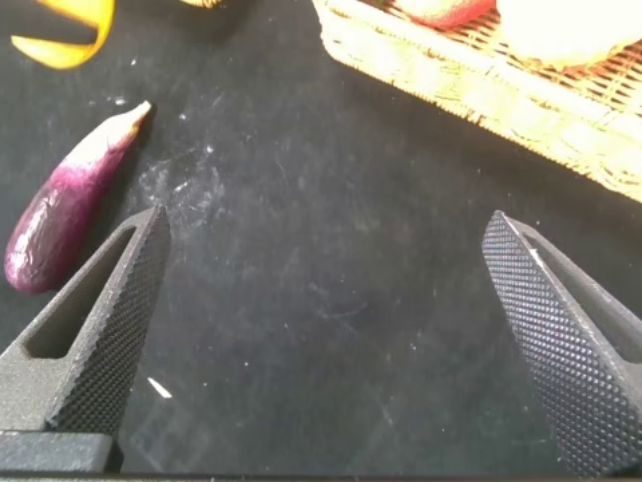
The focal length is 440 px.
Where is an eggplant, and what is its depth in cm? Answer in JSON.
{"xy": [71, 201], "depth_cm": 32.5}
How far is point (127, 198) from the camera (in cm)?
34.6
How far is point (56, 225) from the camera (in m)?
0.323
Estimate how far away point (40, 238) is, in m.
0.321
